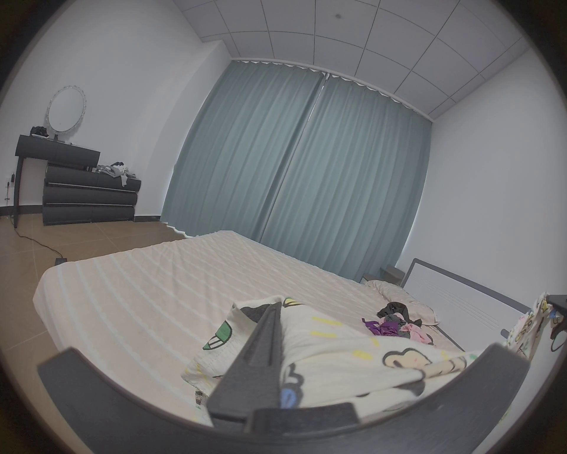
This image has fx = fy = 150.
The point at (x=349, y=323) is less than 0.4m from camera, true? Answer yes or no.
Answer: no
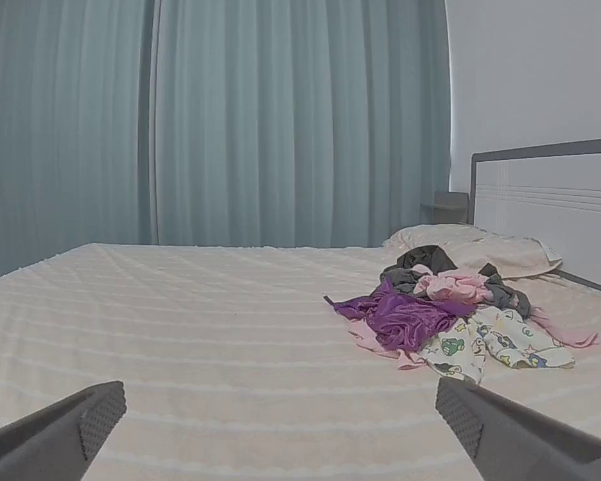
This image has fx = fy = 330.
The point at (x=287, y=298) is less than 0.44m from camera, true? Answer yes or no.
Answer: no
